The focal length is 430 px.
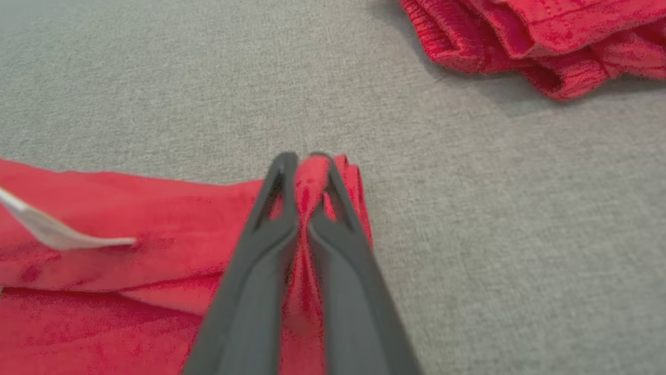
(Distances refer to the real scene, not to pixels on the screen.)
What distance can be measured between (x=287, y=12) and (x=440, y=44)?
106 mm

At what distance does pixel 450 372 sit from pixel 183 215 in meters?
0.098

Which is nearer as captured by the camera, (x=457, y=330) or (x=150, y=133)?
(x=457, y=330)

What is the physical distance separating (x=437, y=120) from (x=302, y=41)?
0.306 ft

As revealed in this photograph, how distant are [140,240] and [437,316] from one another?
10.0 cm

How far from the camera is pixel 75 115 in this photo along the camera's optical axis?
0.224m

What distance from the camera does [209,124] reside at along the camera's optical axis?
0.203 meters

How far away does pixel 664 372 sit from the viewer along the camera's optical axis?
0.420 ft

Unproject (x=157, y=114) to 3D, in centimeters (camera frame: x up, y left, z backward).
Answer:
(3.8, 9.0, -21.4)

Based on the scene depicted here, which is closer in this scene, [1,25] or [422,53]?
[422,53]

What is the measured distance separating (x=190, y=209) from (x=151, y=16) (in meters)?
0.202

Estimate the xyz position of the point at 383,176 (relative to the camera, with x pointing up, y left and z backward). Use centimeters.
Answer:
(0.5, -2.0, -17.4)

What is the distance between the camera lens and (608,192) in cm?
16.0

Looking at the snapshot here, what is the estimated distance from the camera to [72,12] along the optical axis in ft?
1.051

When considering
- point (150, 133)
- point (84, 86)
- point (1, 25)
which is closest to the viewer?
point (150, 133)

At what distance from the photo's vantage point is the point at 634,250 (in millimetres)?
147

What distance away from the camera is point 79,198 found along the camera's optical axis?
0.155m

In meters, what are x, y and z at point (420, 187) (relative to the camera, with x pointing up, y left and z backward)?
(0.000, -0.034, -0.170)

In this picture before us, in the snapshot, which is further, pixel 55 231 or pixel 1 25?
pixel 1 25

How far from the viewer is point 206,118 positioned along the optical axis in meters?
0.206

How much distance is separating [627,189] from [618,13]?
64mm

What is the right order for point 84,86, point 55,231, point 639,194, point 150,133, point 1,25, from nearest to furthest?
point 55,231 → point 639,194 → point 150,133 → point 84,86 → point 1,25

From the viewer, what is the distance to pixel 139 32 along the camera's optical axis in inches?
10.63
